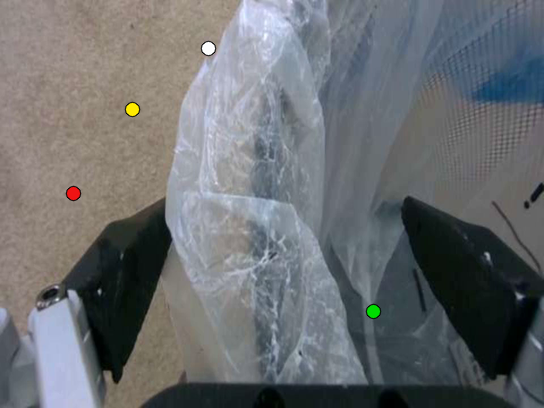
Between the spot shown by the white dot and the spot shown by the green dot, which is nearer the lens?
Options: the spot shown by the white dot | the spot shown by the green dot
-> the spot shown by the green dot
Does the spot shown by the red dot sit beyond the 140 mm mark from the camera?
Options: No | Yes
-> Yes
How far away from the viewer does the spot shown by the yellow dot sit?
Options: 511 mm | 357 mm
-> 357 mm
